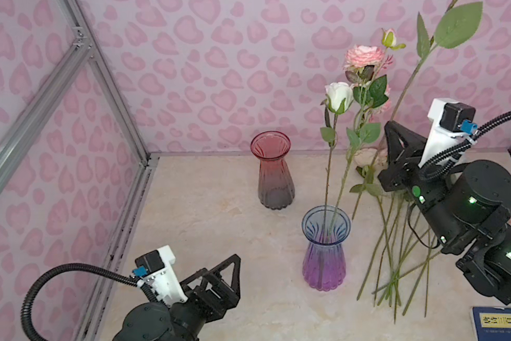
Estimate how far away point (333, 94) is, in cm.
73.8
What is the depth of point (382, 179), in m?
0.551
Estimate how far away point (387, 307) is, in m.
0.914
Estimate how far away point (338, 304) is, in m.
0.918
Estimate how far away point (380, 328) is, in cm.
88.2
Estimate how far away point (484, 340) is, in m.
0.849
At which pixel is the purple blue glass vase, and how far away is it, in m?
(324, 227), 0.853 m
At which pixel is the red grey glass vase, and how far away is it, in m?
(272, 147), 0.995 m
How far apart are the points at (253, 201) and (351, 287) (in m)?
0.373
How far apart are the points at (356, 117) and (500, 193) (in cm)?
37.1
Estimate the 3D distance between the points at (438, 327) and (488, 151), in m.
0.631
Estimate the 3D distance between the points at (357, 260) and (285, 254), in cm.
18.4
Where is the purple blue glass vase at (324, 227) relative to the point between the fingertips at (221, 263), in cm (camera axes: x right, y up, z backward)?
18.7, 4.4, -17.0
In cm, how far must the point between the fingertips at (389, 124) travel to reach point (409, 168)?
10.5
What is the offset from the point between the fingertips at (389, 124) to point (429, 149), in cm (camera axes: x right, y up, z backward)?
3.4, -4.7, 9.1
